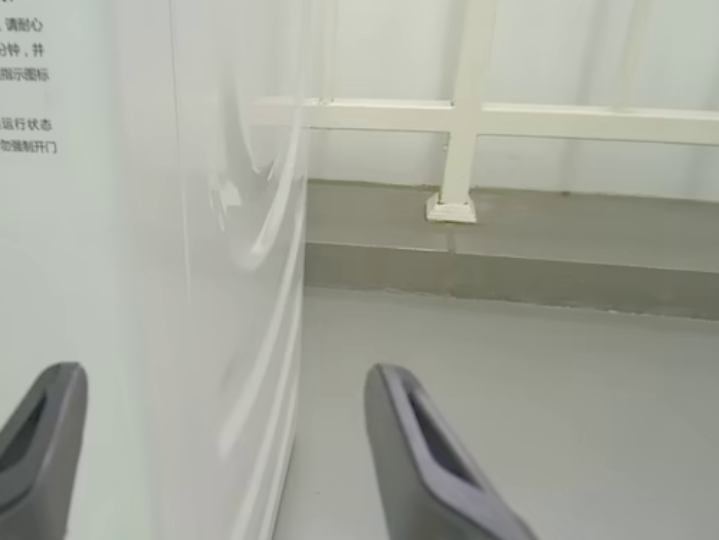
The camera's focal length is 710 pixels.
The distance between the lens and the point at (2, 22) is 163mm.
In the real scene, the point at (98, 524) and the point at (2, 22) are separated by 181mm, point to point.
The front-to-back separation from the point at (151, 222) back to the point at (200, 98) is 37mm.
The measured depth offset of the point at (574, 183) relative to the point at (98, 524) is 907mm.
